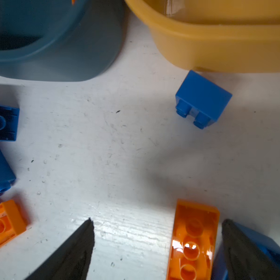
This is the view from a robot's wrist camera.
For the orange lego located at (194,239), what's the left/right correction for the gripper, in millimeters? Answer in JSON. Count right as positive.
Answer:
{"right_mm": 28}
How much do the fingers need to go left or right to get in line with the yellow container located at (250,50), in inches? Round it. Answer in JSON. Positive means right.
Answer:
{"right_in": 2}
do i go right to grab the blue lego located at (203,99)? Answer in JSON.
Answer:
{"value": true}
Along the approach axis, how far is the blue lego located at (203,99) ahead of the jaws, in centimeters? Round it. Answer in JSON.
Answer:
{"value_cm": 4}
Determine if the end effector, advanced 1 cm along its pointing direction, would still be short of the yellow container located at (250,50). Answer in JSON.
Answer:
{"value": true}
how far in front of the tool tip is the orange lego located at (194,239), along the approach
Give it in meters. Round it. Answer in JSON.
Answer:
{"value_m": 0.01}
